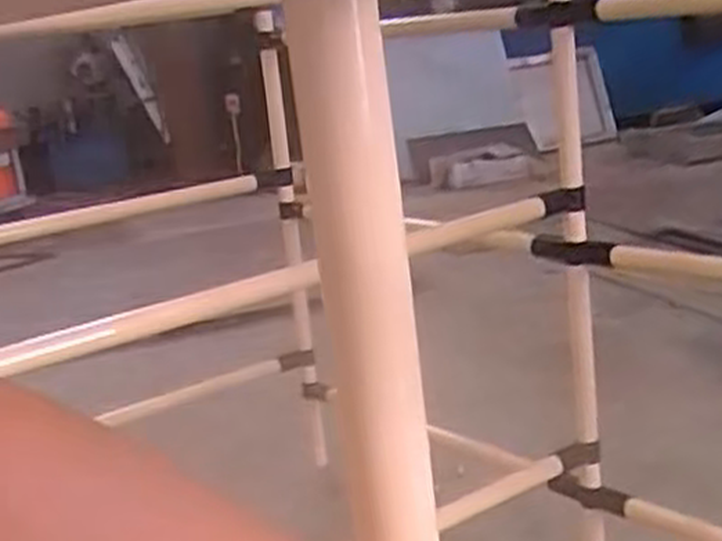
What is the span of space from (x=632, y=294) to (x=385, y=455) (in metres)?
2.325

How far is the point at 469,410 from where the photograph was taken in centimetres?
229.5

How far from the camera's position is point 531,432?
7.165 ft

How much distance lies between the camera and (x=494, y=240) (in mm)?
1451

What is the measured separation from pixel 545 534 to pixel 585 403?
233 millimetres

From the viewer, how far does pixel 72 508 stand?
0.939 ft

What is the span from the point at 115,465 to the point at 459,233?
0.937 meters

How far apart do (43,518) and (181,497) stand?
0.125 ft

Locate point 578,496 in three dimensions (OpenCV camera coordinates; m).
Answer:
(0.295, 0.306, 1.432)

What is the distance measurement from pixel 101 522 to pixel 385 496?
0.105m

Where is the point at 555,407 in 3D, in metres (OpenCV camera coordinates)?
(0.408, 0.288, 2.222)

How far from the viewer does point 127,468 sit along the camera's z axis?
0.291 meters

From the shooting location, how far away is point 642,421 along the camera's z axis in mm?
2309

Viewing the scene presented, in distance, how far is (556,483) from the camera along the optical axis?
4.712 feet

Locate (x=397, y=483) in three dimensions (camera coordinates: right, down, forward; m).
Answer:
(0.012, 0.072, 0.353)

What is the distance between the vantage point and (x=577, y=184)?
1.335 m

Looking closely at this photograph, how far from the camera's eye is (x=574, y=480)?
4.684 feet
